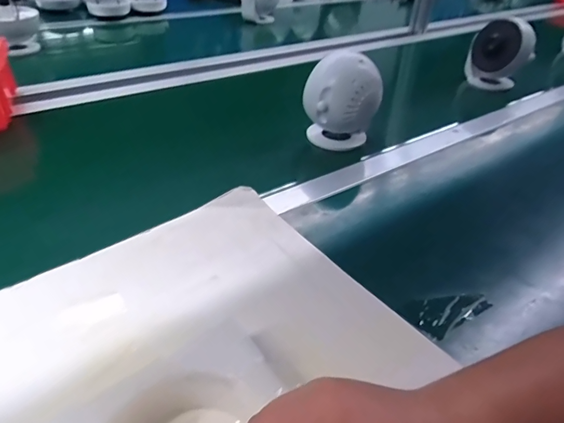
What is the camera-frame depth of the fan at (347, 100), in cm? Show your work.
Opposite edges: (342, 50), (342, 151)
Actual span parallel to the image plane ≈ 14.9 cm
Apparent span = 151 - 50 = 101 px
Focal length ≈ 420 px
Depth = focal length × actual span / apparent span = 420 × 14.9 / 101 = 62.0 cm
